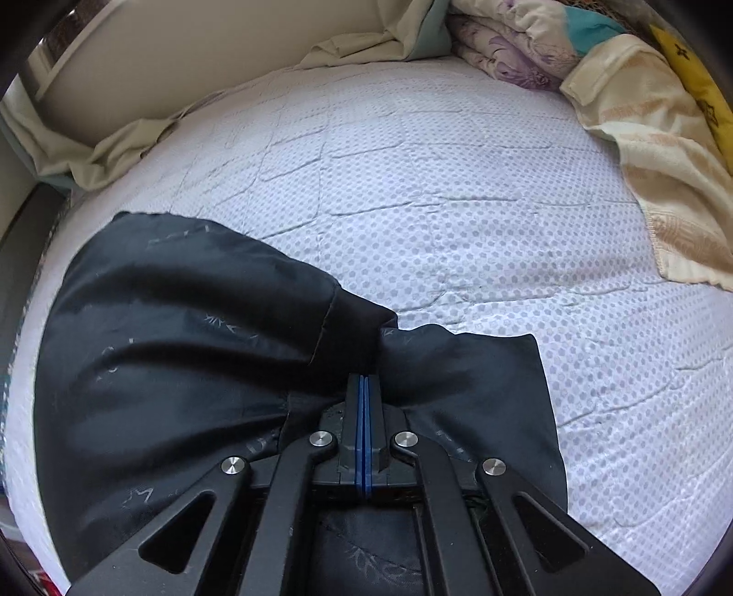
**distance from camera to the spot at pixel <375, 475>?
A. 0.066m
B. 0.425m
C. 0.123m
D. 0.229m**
A

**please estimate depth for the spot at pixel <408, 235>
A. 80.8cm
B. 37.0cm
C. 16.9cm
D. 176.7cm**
C

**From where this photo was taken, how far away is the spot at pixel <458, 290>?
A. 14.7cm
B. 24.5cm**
A

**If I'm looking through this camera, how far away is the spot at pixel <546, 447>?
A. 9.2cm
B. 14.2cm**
A

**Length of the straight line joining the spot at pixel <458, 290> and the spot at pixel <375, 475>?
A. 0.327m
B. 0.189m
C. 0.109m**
C

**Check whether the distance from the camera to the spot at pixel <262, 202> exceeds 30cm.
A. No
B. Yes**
A

